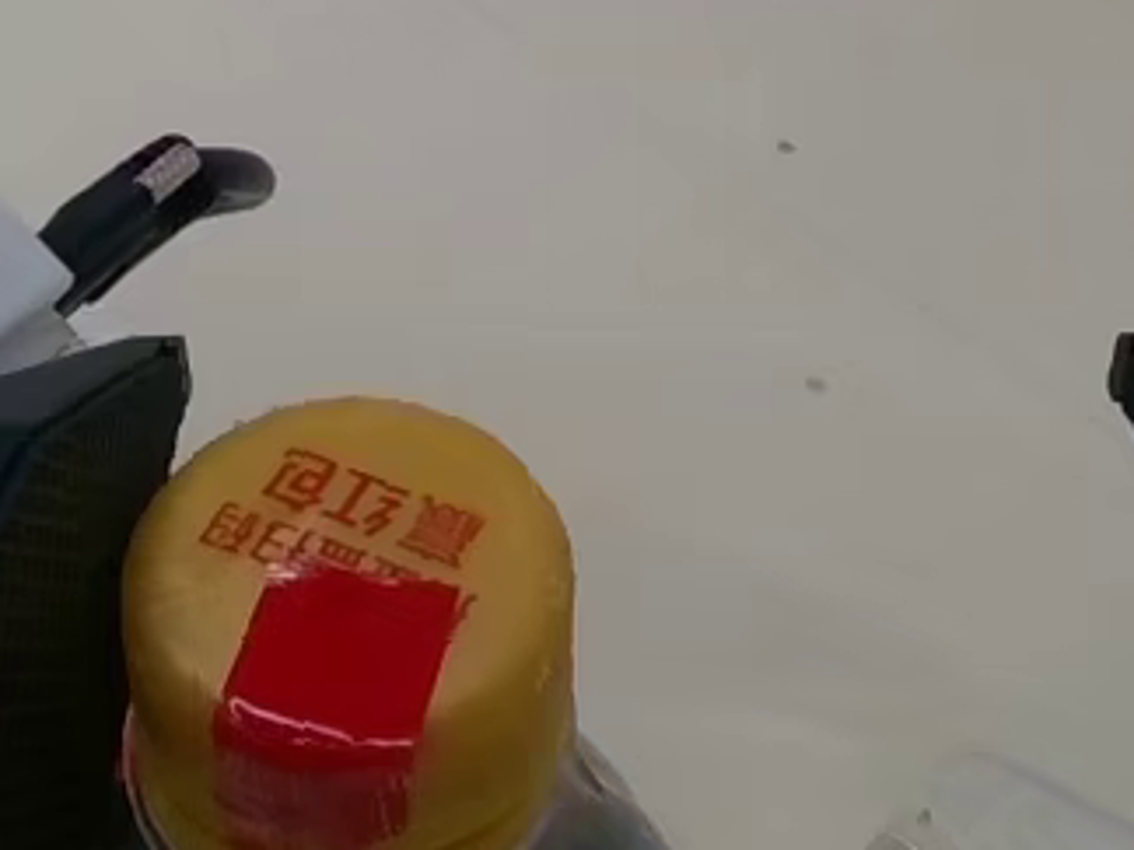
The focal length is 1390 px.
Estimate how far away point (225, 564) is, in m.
0.084
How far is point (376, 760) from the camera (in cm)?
7.7
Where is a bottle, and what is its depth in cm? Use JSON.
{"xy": [355, 841], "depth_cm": 8.0}
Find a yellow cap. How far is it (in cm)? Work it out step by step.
Location: (348, 620)
Edge pixels: (131, 662), (568, 662)
Size in the image = 568 − 131 = 437 px
Real size ≈ 2.6 cm
Depth = focal length × real size ÷ size in the image = 1390 × 2.6 ÷ 437 = 8.3 cm
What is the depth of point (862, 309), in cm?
35.7
